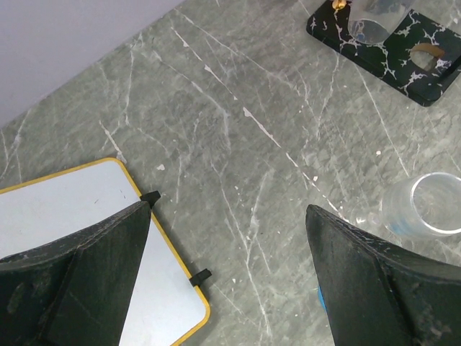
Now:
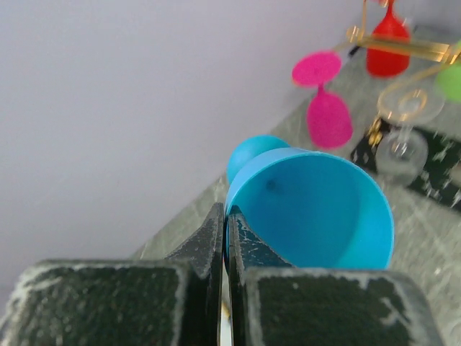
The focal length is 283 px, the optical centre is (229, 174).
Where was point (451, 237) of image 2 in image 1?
[397, 119]
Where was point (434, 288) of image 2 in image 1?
[372, 169]
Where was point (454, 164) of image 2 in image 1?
[416, 43]
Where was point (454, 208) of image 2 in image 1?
[407, 90]
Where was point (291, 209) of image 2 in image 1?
out of view
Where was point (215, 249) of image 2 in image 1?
on the gripper
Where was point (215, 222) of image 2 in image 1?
on the gripper
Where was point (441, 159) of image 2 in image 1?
[405, 34]
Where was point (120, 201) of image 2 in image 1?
out of view
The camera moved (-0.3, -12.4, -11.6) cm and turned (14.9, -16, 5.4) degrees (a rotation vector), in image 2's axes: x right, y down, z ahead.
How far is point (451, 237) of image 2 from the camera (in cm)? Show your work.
Same point in image 1: (397, 119)
Lens distortion: small
Without the rotation = (397, 119) rotated by (-14.9, 16, -5.4) degrees = (517, 166)
Disparity in y = 166 − 237 = -71 px
Pixels from centre = 166 − 174 = -8 px
Depth = (focal length × move down − pixels from centre × move ahead) ÷ disparity = (283 × (-12.4) − (-8) × (-11.6)) ÷ (-71) = (-3509.2 − 92.8) ÷ (-71) = -3602 ÷ (-71) = 50.7 cm
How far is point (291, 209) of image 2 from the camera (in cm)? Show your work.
Same point in image 1: out of view, so can't triangulate
Depth ≈ 18.8 cm
